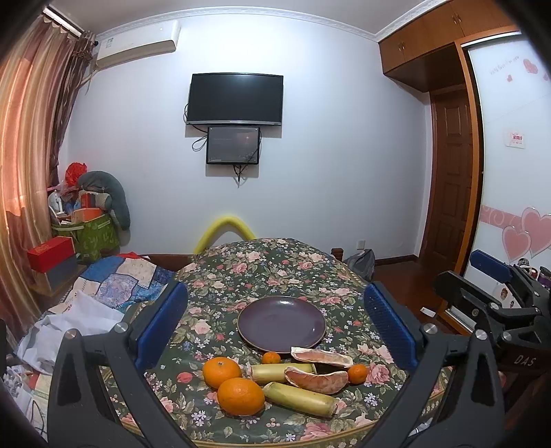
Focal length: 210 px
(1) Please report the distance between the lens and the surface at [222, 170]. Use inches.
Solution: About 61.5 inches.
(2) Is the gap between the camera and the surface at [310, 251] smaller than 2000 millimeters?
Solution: Yes.
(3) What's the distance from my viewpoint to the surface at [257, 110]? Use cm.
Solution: About 142.8 centimeters.
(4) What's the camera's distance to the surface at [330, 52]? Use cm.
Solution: About 143.8 centimeters.
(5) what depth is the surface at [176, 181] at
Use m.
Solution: About 1.511 meters.
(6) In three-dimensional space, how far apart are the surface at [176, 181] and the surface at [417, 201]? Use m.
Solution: About 2.407 meters.
